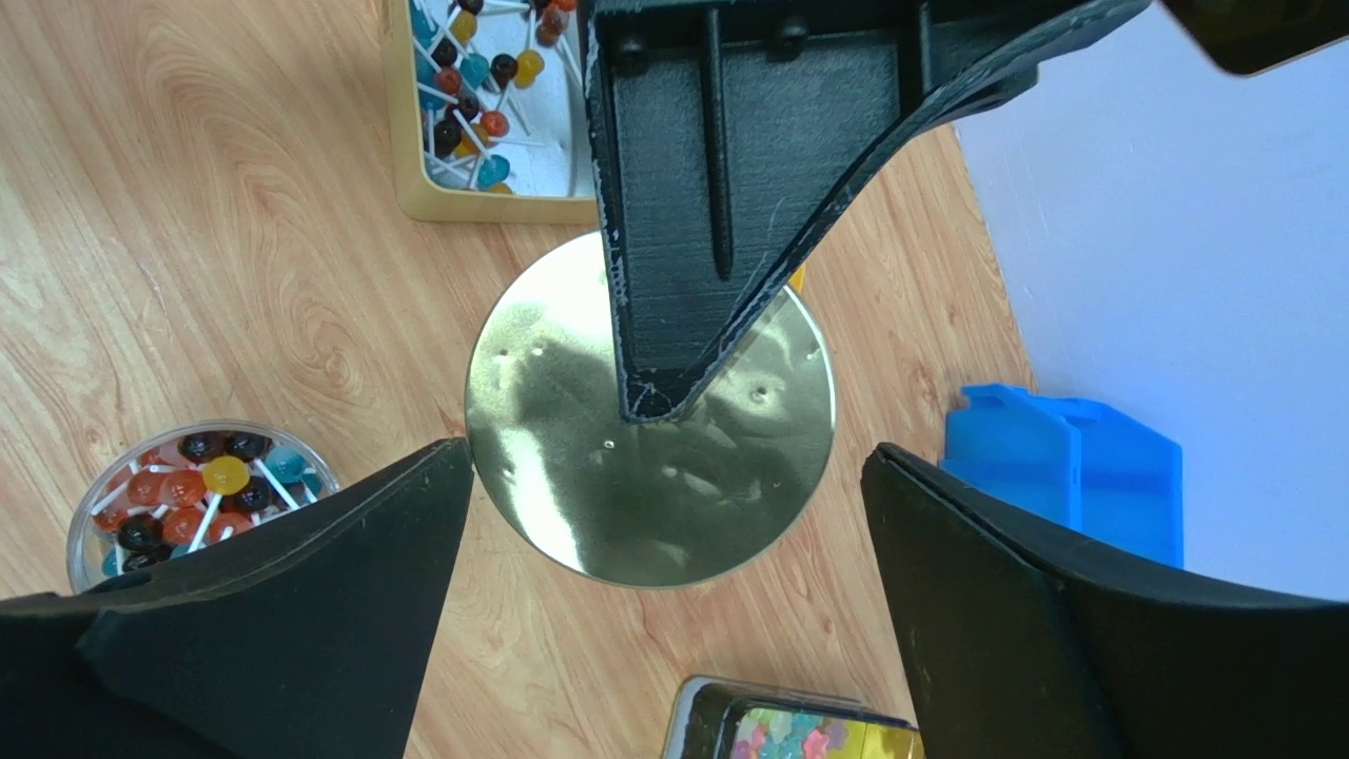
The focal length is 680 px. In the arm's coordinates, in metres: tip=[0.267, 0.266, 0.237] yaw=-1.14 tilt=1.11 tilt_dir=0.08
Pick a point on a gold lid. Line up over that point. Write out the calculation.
Gold lid: pixel (633, 491)
Where the gripper would land: (662, 455)
Offset right in the image ≈ -0.006 m
Offset up in the image ≈ -0.008 m
Image right, in the arm's axes = (cos(yaw), sin(yaw)) = (cos(-1.14), sin(-1.14)) = (0.418, -0.909)
Image up, in the arm's axes = (-sin(yaw), cos(yaw)) = (0.909, 0.418)
Move = offset right × image right + offset up × image up = -0.006 × (0.418, -0.909) + (-0.008) × (0.909, 0.418) = (-0.010, 0.002) m
New position = tip + move = (0.267, 0.266) + (-0.010, 0.002) = (0.257, 0.268) m
Length of the move = √((-0.010)² + 0.002²) = 0.010 m
Already lined up (within 0.02 m)? 0.010 < 0.02, so yes
